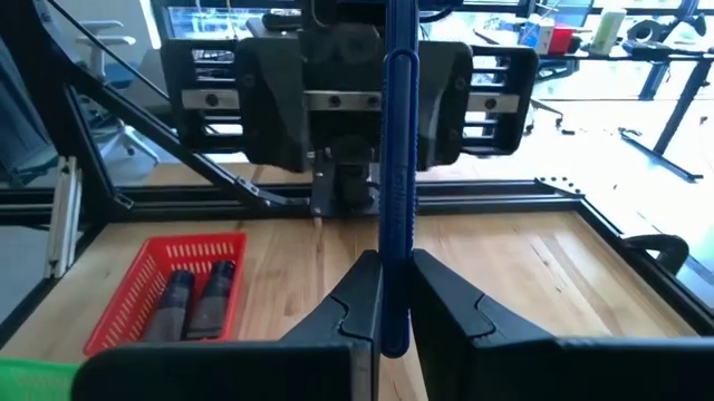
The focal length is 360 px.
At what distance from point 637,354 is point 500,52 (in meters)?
0.188

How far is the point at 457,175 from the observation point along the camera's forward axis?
2.118 ft

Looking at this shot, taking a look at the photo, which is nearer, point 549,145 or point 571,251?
point 571,251

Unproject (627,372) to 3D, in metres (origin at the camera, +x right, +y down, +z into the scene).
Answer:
(0.025, 0.017, 0.034)

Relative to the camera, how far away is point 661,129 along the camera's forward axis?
3050 millimetres

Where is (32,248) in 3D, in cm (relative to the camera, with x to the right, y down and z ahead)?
(-43.9, 6.5, 47.2)

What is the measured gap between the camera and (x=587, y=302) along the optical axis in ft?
1.387

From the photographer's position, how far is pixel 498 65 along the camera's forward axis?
0.195 m

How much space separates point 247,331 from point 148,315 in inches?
4.15

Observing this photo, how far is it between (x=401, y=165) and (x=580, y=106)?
13.426ft

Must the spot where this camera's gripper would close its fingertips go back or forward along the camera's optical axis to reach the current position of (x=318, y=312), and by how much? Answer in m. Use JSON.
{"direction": "back", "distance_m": 0.042}

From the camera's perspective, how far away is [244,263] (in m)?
0.462

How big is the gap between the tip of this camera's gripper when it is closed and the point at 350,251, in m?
0.383

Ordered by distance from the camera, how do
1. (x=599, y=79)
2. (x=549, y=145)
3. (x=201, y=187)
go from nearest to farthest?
(x=201, y=187) → (x=549, y=145) → (x=599, y=79)

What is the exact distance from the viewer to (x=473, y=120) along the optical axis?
0.204 meters

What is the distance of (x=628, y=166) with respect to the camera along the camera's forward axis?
2.602m

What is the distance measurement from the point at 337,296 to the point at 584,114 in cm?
402.1

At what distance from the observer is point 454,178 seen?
2.086ft

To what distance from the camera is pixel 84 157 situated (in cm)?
46.2

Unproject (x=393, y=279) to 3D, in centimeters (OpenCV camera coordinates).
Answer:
(0.8, 2.2, 10.0)

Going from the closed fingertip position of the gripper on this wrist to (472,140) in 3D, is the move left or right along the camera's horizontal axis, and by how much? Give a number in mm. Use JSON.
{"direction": "right", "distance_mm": 51}

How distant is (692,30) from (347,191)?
290.9 centimetres

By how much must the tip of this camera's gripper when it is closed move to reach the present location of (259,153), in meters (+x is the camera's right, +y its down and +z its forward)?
(-0.062, -0.042, 0.069)

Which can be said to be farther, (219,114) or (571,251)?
(571,251)

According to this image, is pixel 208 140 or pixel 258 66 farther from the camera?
pixel 208 140

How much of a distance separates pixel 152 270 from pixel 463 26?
3394mm

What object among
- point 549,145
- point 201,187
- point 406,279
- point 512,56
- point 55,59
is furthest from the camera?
point 549,145
